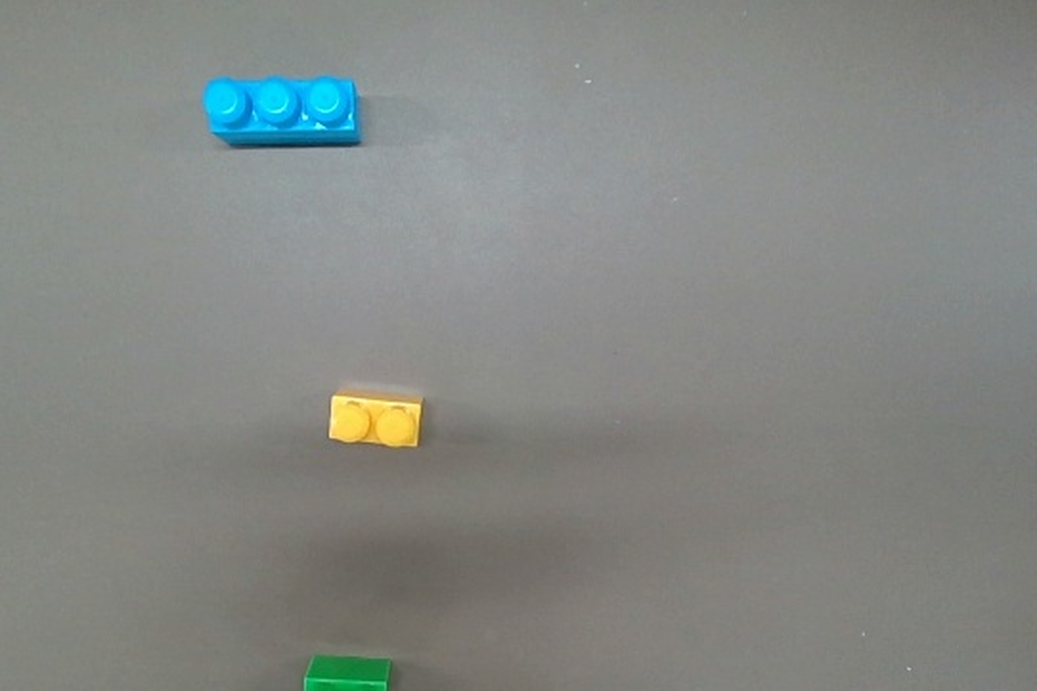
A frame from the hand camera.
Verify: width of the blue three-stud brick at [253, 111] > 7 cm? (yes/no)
No
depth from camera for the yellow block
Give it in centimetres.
I'd estimate 52.1 cm.
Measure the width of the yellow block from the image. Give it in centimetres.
roughly 3.5 cm
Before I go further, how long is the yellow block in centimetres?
About 6.1 cm.
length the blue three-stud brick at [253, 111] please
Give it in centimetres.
I'd put the blue three-stud brick at [253, 111] at 9.3 cm.
